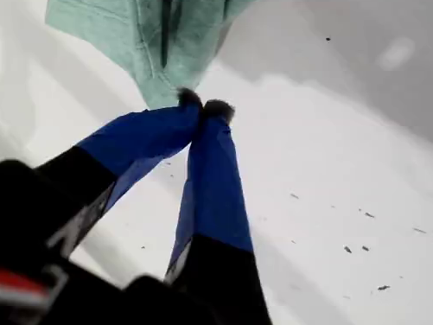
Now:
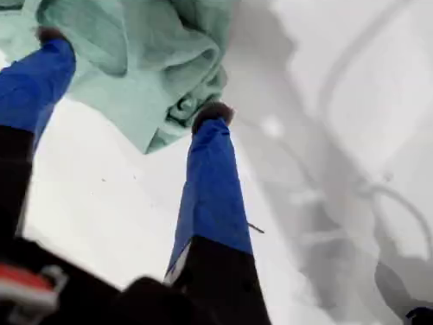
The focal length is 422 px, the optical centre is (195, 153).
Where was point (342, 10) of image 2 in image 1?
out of view
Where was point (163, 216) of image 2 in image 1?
[313, 98]
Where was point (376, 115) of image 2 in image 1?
out of view
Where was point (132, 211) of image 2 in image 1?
[245, 77]
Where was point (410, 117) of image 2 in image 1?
out of view
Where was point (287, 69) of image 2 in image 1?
out of view
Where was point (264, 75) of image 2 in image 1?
out of view
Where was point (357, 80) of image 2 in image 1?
out of view
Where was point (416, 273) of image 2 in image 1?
out of view
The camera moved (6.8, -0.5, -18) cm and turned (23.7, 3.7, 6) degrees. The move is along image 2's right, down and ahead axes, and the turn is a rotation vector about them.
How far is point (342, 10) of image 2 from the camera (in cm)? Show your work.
Match in image 1: out of view, so can't triangulate
Estimated depth ≈ 23.8 cm
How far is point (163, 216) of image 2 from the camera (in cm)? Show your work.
Match in image 1: (313, 98)
Lens distortion: small
With the camera's turn undone = (313, 98) rotated by (-23.7, -3.7, -6) degrees = (289, 264)
Shift in x = 289 − 163 = 126 px
Pixels from centre = 289 − 195 = 94 px
Depth = (focal length × move right − pixels from centre × move ahead) / shift = (422 × 6.8 − 94 × (-18)) / 126 = (2869.6 − (-1692)) / 126 = 4561.6 / 126 = 36.2 cm
